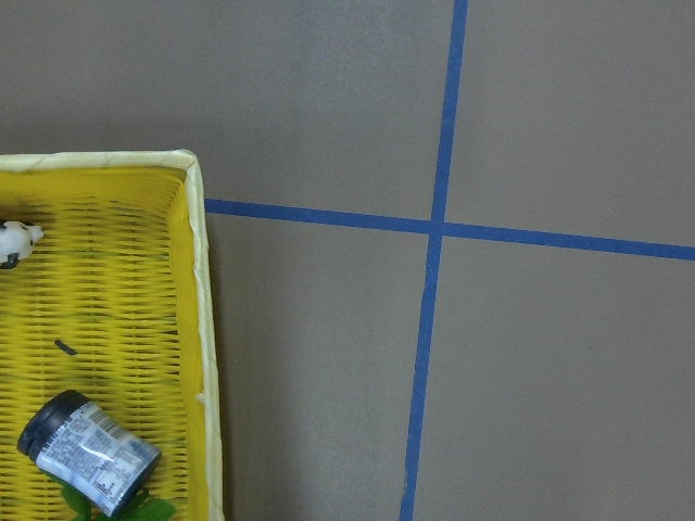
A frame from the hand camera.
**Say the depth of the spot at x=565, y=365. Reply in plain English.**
The camera is 37.9 cm from the spot at x=565, y=365.

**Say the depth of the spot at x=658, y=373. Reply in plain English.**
The camera is 38.2 cm from the spot at x=658, y=373.

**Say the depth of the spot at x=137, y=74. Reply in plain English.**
The camera is 36.3 cm from the spot at x=137, y=74.

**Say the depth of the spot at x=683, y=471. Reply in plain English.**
The camera is 38.4 cm from the spot at x=683, y=471.

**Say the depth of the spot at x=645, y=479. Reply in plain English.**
The camera is 38.3 cm from the spot at x=645, y=479.

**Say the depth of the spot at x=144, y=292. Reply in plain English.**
The camera is 35.4 cm from the spot at x=144, y=292.

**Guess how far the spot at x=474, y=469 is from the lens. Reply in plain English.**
About 37.8 cm from the camera.

